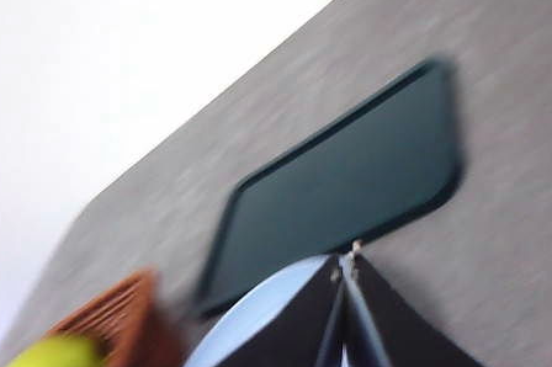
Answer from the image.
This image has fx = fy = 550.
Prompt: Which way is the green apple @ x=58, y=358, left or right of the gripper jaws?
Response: left

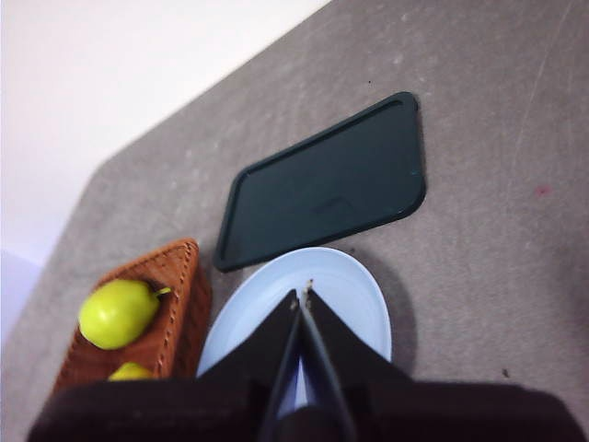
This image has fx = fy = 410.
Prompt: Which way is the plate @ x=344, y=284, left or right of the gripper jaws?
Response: right

